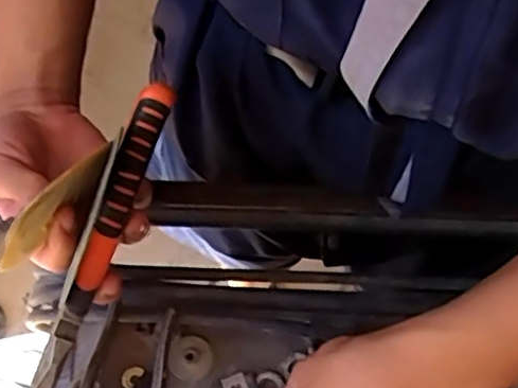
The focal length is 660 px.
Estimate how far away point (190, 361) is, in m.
0.44
